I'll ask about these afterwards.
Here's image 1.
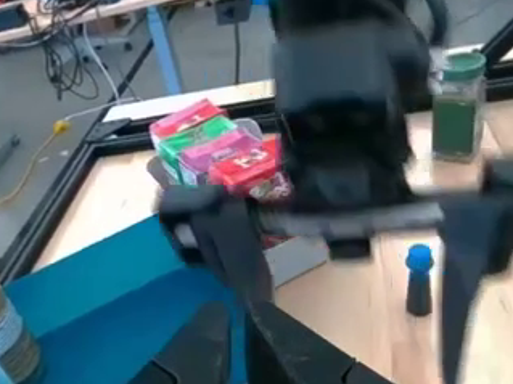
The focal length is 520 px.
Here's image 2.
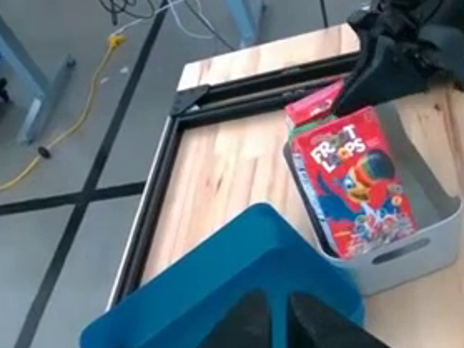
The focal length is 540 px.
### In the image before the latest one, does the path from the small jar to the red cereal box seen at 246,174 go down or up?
down

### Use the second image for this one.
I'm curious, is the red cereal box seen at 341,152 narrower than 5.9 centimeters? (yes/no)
No

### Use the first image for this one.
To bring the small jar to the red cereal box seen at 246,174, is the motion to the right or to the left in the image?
left

